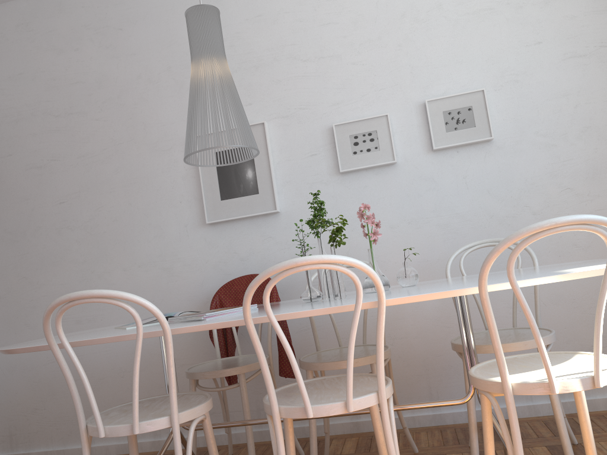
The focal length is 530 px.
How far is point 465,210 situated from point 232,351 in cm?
145

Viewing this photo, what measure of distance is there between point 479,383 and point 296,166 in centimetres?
180

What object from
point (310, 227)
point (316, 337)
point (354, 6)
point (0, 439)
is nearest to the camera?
point (310, 227)

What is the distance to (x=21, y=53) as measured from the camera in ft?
11.0

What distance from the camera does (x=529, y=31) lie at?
9.12 feet

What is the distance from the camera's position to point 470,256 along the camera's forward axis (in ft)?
9.12

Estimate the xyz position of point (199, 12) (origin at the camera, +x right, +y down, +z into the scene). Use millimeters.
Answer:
(-397, -856, 2008)

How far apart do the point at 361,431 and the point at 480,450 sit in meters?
0.70

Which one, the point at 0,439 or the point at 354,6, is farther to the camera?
the point at 0,439

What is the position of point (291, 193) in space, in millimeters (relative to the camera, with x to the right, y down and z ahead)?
(-66, -245, 2981)

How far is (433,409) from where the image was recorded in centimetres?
278

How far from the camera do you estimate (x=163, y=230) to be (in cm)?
312

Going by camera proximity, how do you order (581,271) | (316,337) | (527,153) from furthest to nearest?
(527,153) → (316,337) → (581,271)

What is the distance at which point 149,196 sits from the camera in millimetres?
3148

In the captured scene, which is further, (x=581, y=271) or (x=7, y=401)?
(x=7, y=401)

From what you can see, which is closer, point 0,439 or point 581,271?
point 581,271

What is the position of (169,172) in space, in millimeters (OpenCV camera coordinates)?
(-800, -385, 3131)

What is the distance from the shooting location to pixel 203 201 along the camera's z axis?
3027mm

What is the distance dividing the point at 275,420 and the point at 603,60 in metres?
2.48

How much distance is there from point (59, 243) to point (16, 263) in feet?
1.06

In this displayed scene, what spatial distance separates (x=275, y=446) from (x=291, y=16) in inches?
95.2

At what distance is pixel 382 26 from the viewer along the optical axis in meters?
2.93

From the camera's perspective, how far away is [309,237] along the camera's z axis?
2951mm
